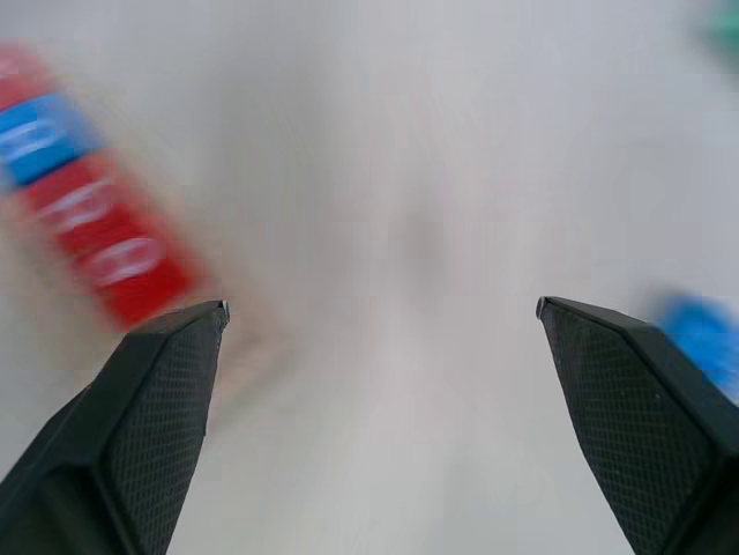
How far away does the spot at pixel x=19, y=172 sit from the point where this was shot? Use cm. 16.0 cm
How far away does the spot at pixel x=582, y=346 sit from the point where this was shot? Use cm. 8.4 cm
How far away does the spot at pixel x=380, y=244 sit from the point where this was shot? Use cm. 18.9 cm
How far away does the spot at pixel x=125, y=274 sit from the point where this was shot? Use cm. 14.8 cm
How far away does the spot at pixel x=382, y=286 sit from the point where this was shot? Use cm. 18.2 cm
